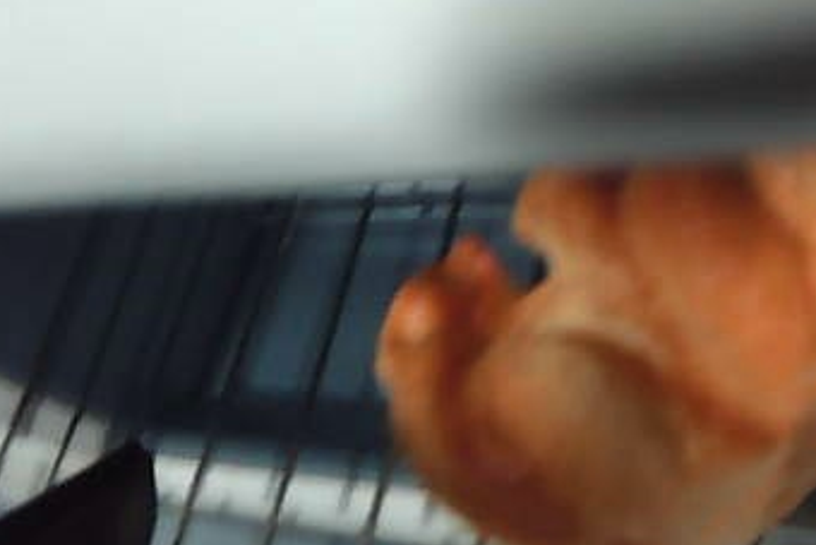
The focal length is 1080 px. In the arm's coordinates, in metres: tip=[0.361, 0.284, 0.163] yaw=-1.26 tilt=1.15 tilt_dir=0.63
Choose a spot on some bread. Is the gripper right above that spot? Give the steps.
Bread: at (622, 416)
Where the gripper would land: (498, 475)
Gap right in the picture ≈ 0.010 m
Gap up in the picture ≈ 0.009 m
Picture right, in the arm's axes = (cos(yaw), sin(yaw)) = (cos(-1.26), sin(-1.26)) = (0.306, -0.952)
Picture up, in the arm's axes = (-sin(yaw), cos(yaw)) = (0.952, 0.306)
Move = gap right × picture right + gap up × picture up = 0.010 × (0.306, -0.952) + 0.009 × (0.952, 0.306) = (0.012, -0.007) m
Goal = tip + move = (0.361, 0.284) + (0.012, -0.007) = (0.373, 0.277) m
Length of the move = √(0.012² + (-0.007)²) = 0.014 m
Lined up (within 0.02 m)? 0.014 < 0.02, so yes
